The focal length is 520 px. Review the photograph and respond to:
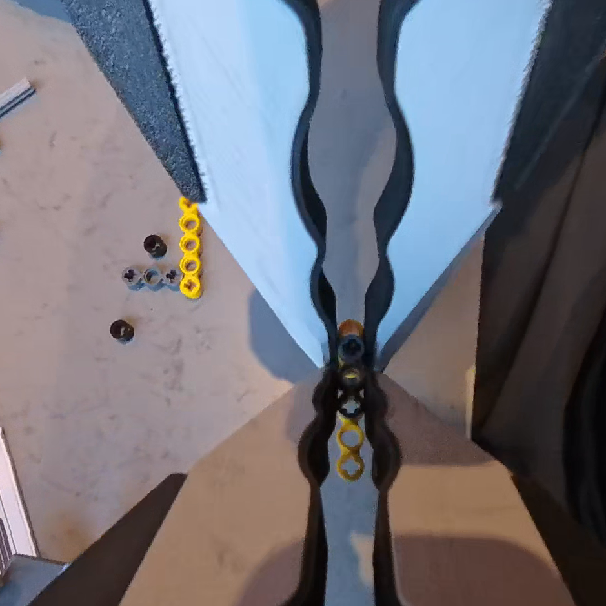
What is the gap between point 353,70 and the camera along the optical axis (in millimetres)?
226

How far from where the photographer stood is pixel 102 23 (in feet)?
0.331

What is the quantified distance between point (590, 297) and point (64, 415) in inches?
9.91

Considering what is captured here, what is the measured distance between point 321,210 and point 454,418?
9.1 centimetres

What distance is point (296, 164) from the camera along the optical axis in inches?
4.43

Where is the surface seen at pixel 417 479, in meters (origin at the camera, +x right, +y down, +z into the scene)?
(0.021, 0.032, 0.088)

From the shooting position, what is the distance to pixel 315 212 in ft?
0.409

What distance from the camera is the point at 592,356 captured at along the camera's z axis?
251mm

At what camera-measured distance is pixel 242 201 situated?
0.384 ft

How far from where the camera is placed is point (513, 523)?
76 millimetres

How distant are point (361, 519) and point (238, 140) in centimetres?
12.5

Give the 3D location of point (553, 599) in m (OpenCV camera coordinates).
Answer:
(0.035, 0.041, 0.062)

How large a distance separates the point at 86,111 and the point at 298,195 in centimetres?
15.7

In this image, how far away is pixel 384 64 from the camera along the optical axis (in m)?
0.100

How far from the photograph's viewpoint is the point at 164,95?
10.6 centimetres

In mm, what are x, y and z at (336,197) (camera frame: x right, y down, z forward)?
(15, -37, 211)
